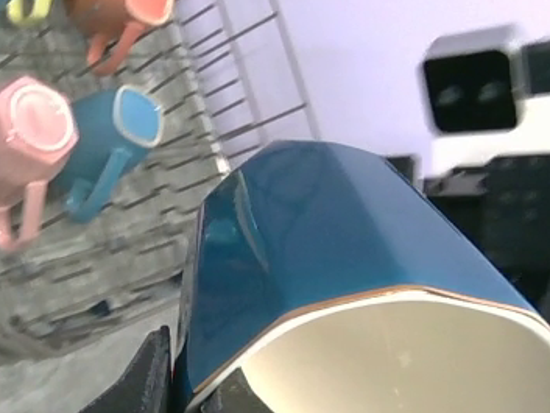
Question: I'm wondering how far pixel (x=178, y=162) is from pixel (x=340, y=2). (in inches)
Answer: Close to 10.9 inches.

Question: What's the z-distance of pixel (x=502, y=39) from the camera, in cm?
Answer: 28.2 centimetres, roughly.

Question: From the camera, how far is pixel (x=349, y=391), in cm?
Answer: Approximately 16.9 centimetres.

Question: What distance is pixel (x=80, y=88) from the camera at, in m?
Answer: Its depth is about 0.666 metres.

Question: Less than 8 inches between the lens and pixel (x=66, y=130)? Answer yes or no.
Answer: No

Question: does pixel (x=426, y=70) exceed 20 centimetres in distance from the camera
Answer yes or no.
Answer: Yes

